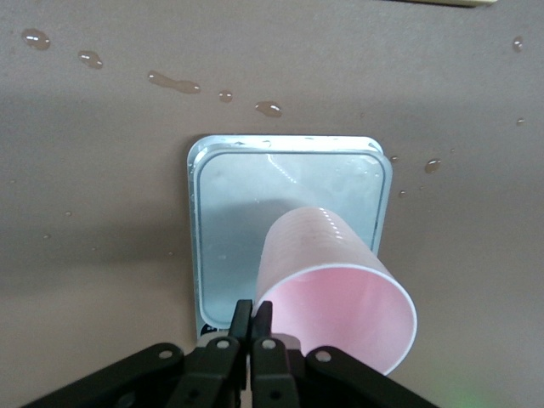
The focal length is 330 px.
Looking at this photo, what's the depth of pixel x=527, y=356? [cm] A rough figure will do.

41 cm

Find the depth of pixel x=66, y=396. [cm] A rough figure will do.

9 cm

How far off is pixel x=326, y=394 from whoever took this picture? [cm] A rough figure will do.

10 cm

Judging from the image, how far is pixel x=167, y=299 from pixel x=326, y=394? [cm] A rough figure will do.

21 cm

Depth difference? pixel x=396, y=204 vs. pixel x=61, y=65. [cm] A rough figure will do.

8 cm

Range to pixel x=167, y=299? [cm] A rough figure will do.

28 cm

